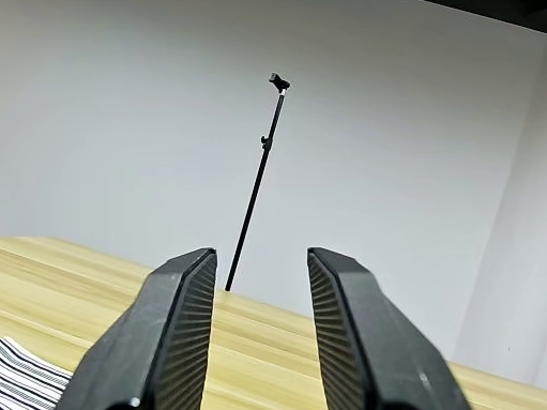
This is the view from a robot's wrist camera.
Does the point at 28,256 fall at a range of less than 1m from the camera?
yes
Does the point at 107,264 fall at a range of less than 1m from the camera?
yes
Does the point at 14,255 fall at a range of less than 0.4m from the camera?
no
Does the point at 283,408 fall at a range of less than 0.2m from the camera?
no
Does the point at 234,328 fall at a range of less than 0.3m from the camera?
no
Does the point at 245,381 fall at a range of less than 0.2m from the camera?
no
